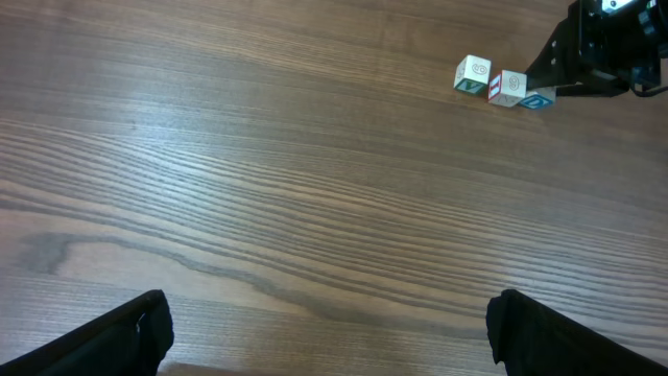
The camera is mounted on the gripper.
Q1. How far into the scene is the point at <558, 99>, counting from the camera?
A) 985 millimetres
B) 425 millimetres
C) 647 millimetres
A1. B) 425 millimetres

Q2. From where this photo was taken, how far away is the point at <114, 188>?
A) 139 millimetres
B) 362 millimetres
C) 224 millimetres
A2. B) 362 millimetres

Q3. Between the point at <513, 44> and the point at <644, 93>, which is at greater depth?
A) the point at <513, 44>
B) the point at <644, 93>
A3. A) the point at <513, 44>

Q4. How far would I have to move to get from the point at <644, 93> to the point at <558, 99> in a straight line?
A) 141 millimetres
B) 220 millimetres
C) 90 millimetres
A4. C) 90 millimetres

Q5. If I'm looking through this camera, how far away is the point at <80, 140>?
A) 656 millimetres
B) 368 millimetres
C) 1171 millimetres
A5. B) 368 millimetres

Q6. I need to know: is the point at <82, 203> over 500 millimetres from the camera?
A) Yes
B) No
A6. B) No

